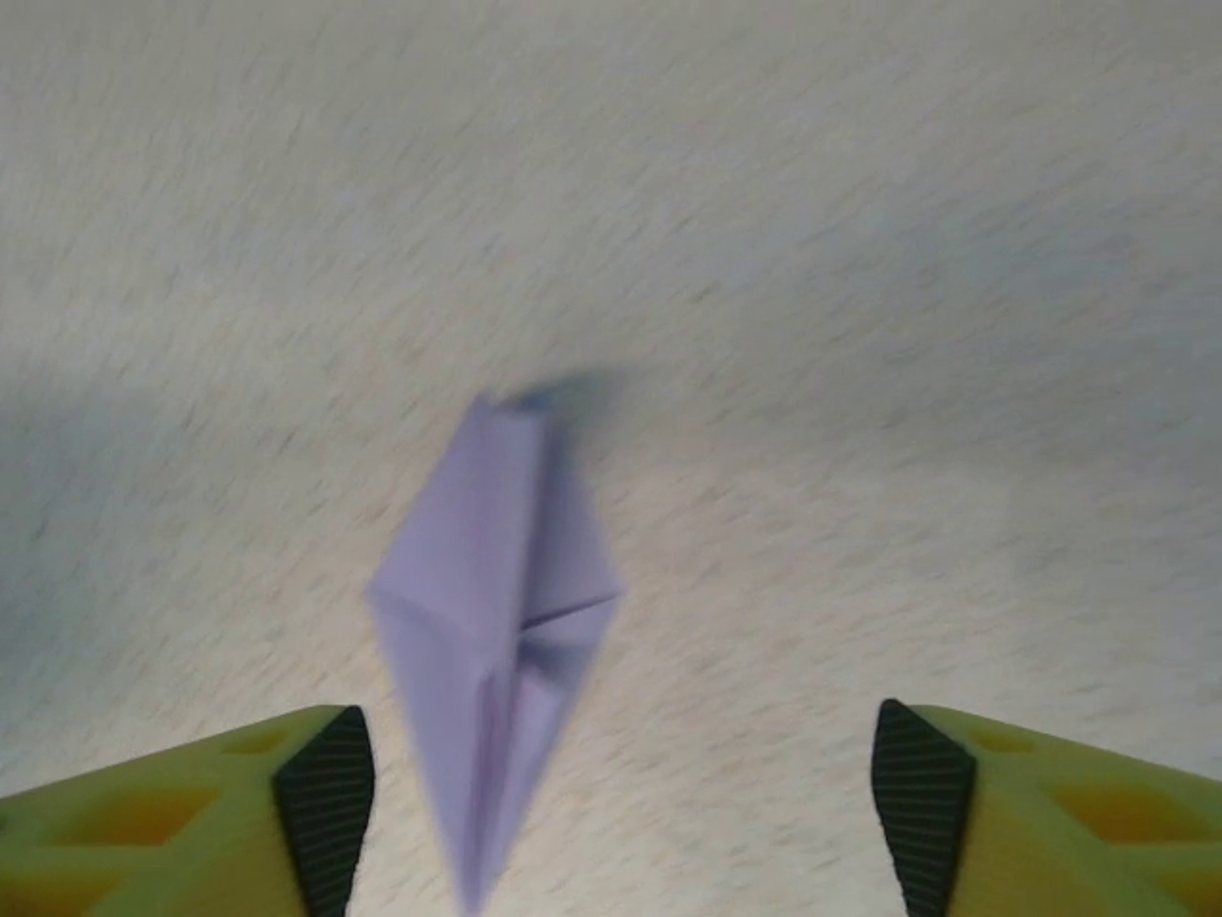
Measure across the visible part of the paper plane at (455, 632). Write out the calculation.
Actual size ≈ 10.2 cm
Edge pixels: (368, 594), (581, 687)
Size in pixels = √((581 − 368)² + (687 − 594)²) = 232 px
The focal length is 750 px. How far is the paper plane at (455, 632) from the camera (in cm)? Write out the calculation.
Distance from the camera = focal length × actual size ÷ size in pixels = 750 × 10.2 ÷ 232 = 33.0 cm
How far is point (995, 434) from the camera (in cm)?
31.4
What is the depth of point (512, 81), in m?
0.395
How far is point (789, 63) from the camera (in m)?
0.378
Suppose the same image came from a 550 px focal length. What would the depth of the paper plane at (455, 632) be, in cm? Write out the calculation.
Distance from the camera = focal length × actual size ÷ size in pixels = 550 × 10.2 ÷ 232 = 24.2 cm
